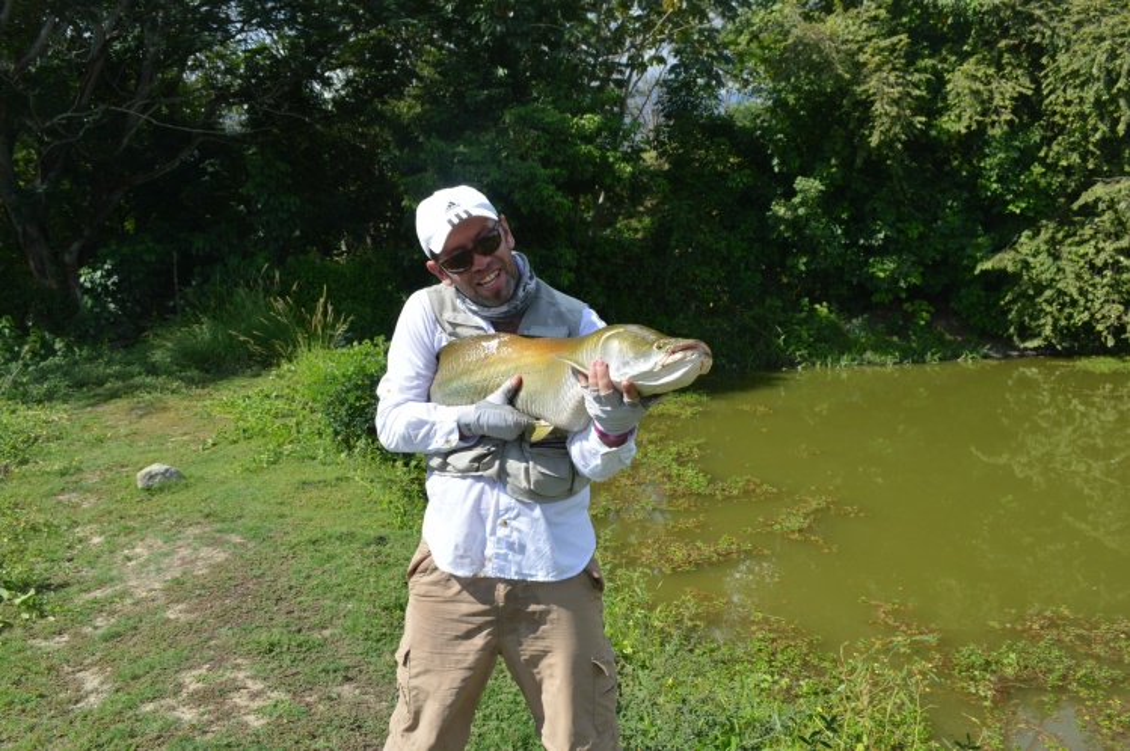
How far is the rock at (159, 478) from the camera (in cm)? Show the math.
Edges: (136, 485), (181, 472)
Physical size ~ 30.3 cm
Apparent size = sqrt((181 - 136)**2 + (485 - 472)**2) = 47 px
Focal length ~ 840 px
Distance = focal length * physical size / apparent size = 840 * 30.3 / 47 = 541.5 cm
